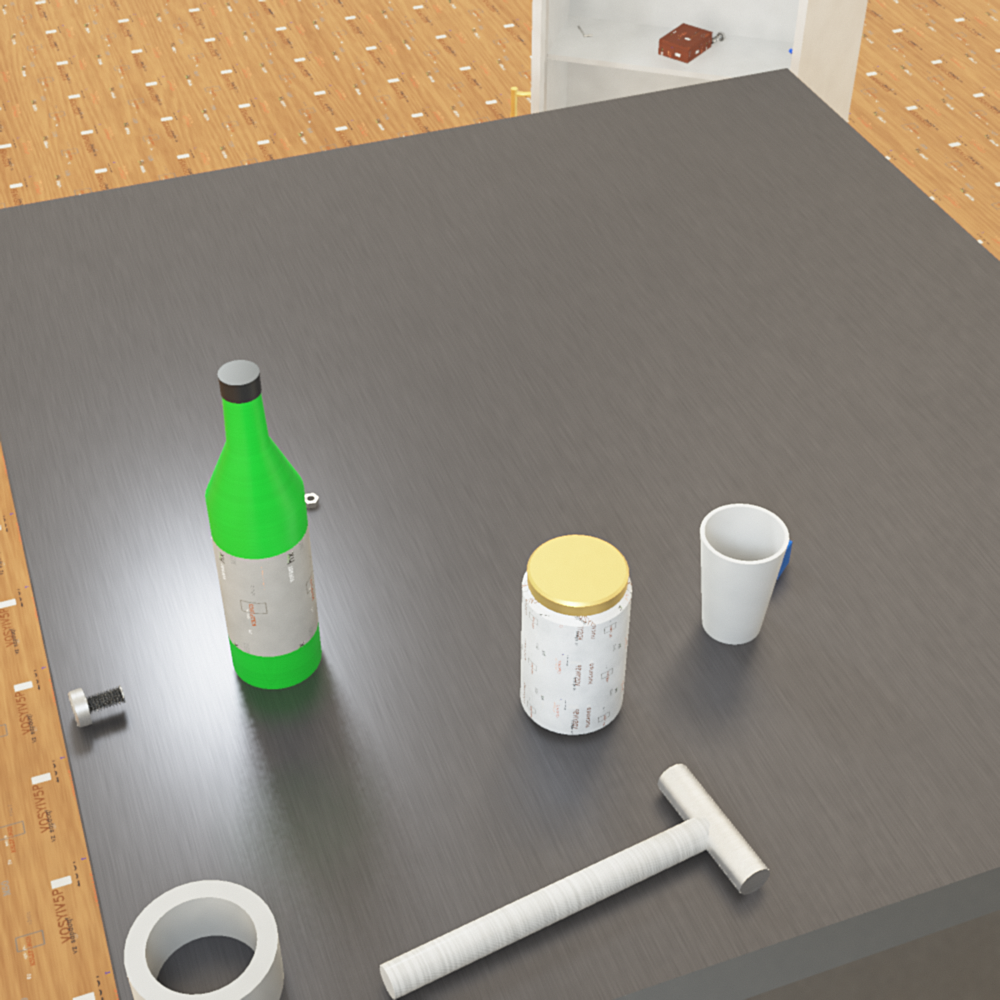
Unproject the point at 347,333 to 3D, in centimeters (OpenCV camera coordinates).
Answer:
(-16.3, -17.8, 167.9)

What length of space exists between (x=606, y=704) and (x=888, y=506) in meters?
0.393

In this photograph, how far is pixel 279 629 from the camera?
1.259m

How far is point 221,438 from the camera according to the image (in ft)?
5.077

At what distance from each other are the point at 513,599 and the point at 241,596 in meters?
0.262

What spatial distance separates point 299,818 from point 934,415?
772mm

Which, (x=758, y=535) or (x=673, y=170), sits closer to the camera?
(x=758, y=535)

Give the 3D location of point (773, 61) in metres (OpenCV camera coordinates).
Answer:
(0.498, -0.798, 2.853)

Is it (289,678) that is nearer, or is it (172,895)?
(172,895)

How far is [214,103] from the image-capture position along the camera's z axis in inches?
155.80

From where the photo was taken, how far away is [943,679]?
1314mm

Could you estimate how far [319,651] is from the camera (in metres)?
1.321

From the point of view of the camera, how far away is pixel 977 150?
3791 mm

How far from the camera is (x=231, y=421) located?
1.146 meters

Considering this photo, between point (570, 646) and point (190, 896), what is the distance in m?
0.331

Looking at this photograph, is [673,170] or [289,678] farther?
[673,170]

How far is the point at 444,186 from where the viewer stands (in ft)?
6.252

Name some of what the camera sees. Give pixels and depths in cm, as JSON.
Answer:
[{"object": "jar", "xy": [574, 634], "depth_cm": 118.4}, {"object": "bottle", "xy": [261, 543], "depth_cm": 119.4}]
